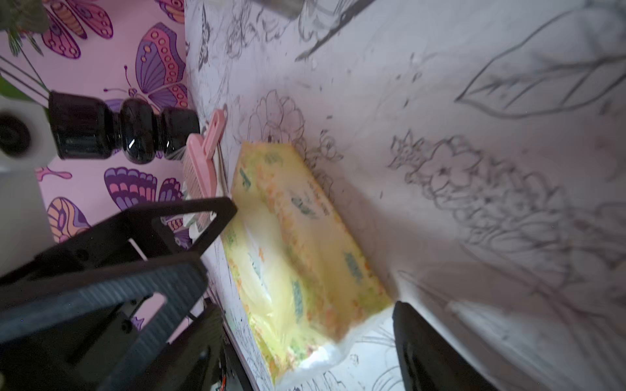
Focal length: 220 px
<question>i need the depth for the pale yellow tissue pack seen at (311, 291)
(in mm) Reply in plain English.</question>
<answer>The pale yellow tissue pack seen at (311, 291) has a depth from the camera of 104 millimetres.</answer>
